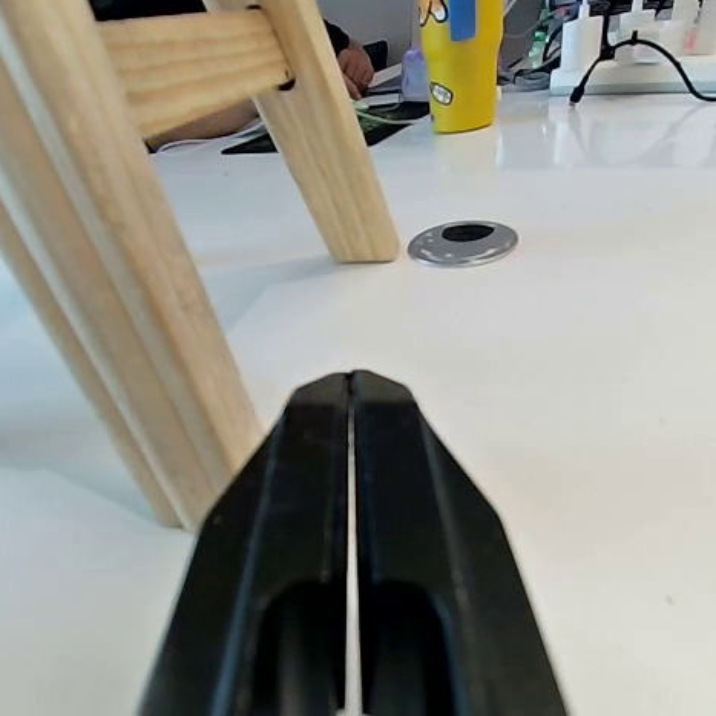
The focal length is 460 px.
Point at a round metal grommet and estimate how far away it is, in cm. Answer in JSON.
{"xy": [463, 244], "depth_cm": 25.6}
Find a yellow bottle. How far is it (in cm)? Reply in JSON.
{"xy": [457, 49], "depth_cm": 46.0}
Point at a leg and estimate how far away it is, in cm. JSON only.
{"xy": [114, 285], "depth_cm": 10.0}
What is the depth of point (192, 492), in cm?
12.6
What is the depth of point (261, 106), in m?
0.210
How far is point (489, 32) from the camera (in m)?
0.456
